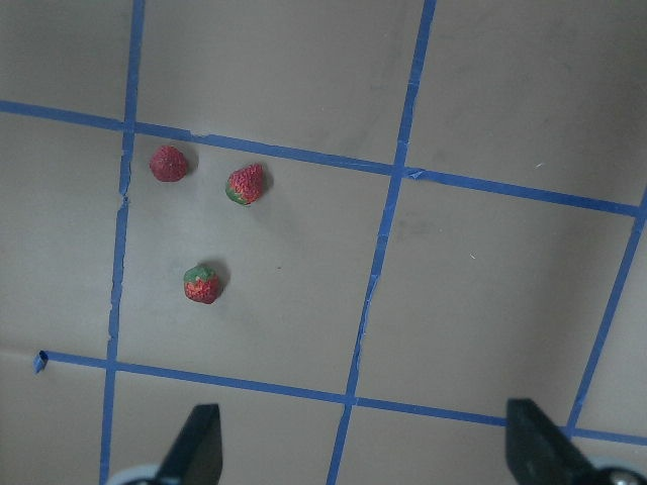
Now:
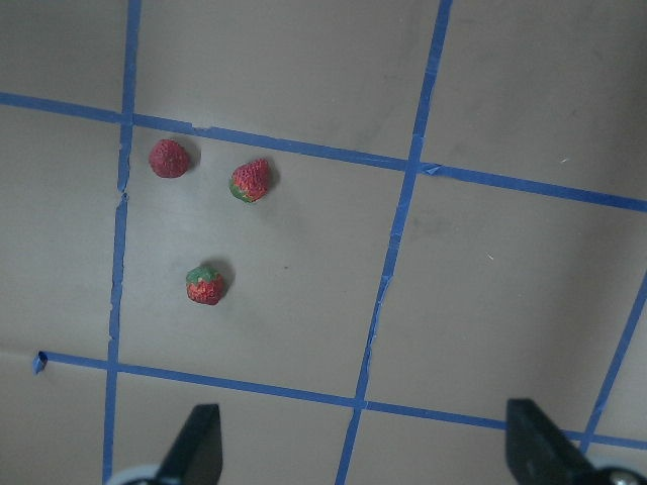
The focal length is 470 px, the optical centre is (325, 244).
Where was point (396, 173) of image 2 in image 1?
[383, 177]
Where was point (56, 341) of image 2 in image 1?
[56, 340]
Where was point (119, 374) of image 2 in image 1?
[118, 373]
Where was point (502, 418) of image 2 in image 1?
[491, 414]
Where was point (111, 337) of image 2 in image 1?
[111, 337]
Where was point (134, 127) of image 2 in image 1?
[136, 135]
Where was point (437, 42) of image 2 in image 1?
[419, 56]
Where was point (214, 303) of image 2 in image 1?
[211, 302]
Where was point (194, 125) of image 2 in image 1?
[192, 133]
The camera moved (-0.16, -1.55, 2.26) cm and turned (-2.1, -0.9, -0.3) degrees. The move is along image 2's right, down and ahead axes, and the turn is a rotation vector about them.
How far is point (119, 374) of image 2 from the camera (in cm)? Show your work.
Match in image 1: (118, 373)
Lens distortion: small
With the camera's turn undone = (118, 373) rotated by (2.1, 0.9, 0.3) degrees = (128, 353)
Disparity in y = 353 − 374 = -21 px
Pixels from centre = 353 − 244 = 109 px
Depth = (focal length × move down − pixels from centre × move ahead) ÷ disparity = (470 × (-1.55) − 109 × 2.26) ÷ (-21) = (-728.5 − 246.34) ÷ (-21) = -974.84 ÷ (-21) = 46.4 cm
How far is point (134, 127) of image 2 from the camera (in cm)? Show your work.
Match in image 1: (136, 135)
Lens distortion: small
With the camera's turn undone = (136, 135) rotated by (2.1, 0.9, 0.3) degrees = (143, 116)
Disparity in y = 116 − 127 = -11 px
Pixels from centre = 116 − 244 = -128 px
Depth = (focal length × move down − pixels from centre × move ahead) ÷ disparity = (470 × (-1.55) − (-128) × 2.26) ÷ (-11) = (-728.5 − (-289.28)) ÷ (-11) = -439.22 ÷ (-11) = 39.9 cm
